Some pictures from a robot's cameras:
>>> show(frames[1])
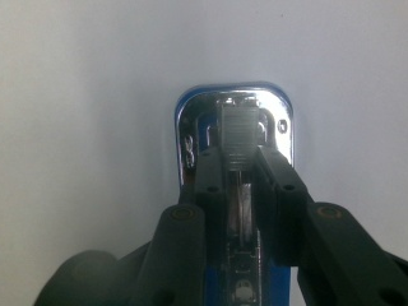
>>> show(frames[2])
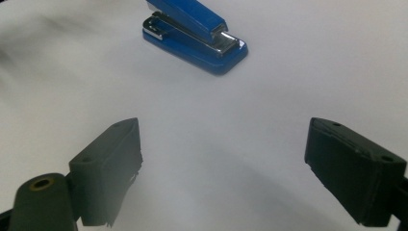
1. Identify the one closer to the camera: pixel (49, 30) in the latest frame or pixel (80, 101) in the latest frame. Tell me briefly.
Pixel (80, 101) in the latest frame, I think.
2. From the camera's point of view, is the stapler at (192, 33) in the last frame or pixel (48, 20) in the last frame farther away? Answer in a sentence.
The farther one is pixel (48, 20) in the last frame.
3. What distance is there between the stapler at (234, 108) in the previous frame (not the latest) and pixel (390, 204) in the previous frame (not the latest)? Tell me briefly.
Close to 11.0 centimetres.
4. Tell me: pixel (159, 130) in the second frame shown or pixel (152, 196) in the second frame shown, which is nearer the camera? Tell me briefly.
Pixel (152, 196) in the second frame shown, I think.
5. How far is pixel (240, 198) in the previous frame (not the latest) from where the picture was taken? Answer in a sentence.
That's 9.7 centimetres.
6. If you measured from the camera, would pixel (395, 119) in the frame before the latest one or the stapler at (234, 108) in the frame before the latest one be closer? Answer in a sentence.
That would be the stapler at (234, 108) in the frame before the latest one.
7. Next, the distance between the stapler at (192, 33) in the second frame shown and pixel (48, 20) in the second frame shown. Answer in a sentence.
That's roughly 27.8 centimetres.
